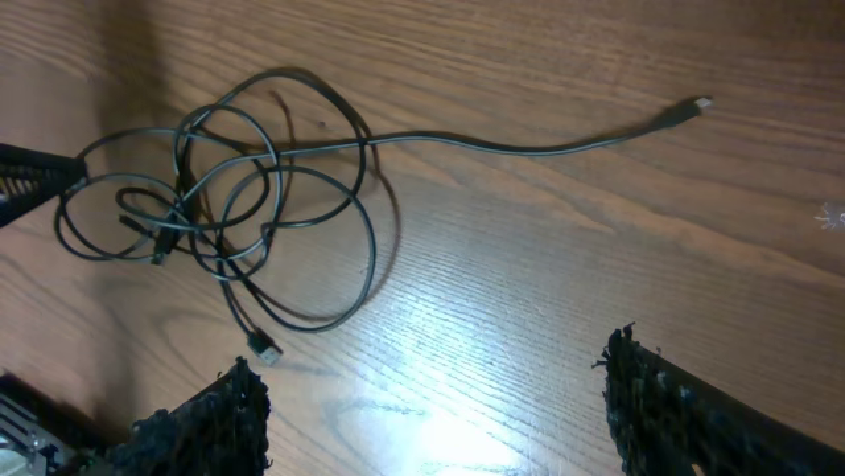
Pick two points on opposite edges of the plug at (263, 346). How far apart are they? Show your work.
Physical span ≈ 3.6 cm
Endpoints: (250, 333), (277, 360)
Span in pixels = √((277 - 250)² + (360 - 333)²) = 38 px
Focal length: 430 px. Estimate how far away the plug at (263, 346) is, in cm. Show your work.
Depth = focal length × physical span / span in pixels = 430 × 3.6 / 38 = 40.7 cm
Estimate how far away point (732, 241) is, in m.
0.257
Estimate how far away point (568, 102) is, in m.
0.280
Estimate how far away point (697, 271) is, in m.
0.266
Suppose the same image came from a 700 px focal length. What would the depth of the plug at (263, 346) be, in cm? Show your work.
Depth = focal length × physical span / span in pixels = 700 × 3.6 / 38 = 66.3 cm
